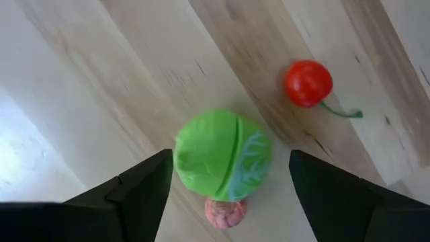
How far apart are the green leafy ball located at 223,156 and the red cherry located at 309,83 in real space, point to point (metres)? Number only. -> 0.057
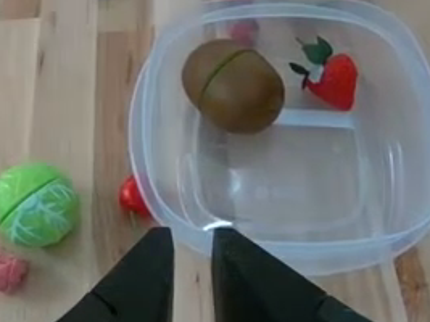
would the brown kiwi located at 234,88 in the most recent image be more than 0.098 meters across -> No.
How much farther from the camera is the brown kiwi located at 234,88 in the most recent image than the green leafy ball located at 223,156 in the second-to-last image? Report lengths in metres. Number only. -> 0.213
